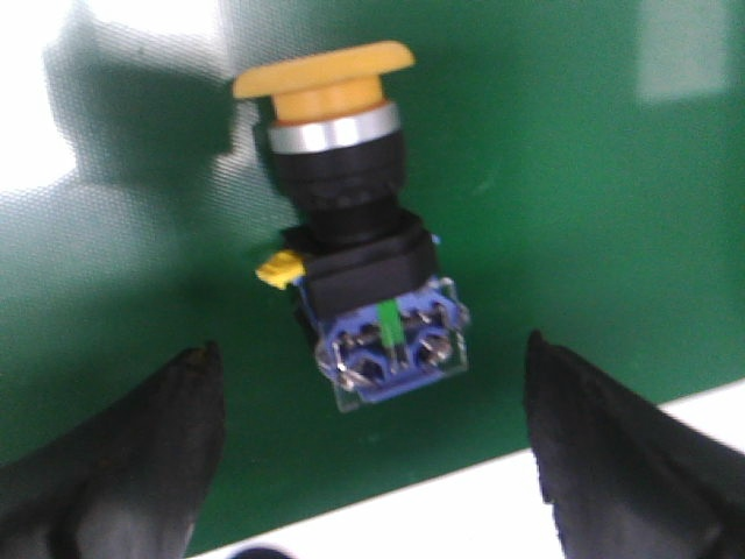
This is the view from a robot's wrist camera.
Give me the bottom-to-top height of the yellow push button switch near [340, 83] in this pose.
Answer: 1.2 in
